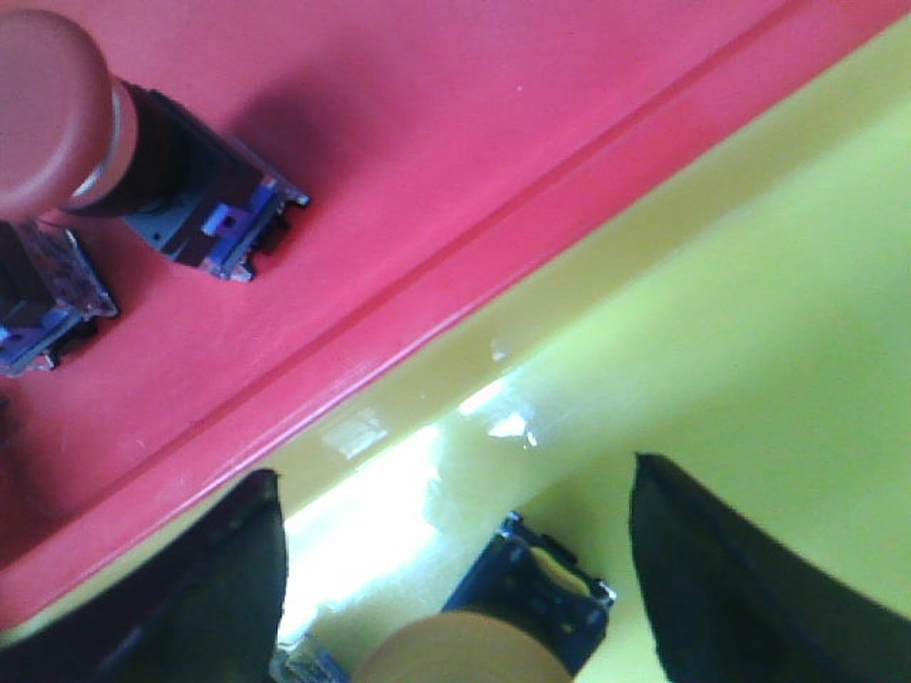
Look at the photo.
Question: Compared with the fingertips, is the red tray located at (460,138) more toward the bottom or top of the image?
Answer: top

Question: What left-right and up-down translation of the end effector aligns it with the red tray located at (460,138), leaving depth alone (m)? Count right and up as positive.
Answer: [-0.001, +0.051]

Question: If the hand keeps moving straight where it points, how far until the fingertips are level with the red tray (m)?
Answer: 0.100

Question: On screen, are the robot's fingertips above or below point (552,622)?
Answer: above

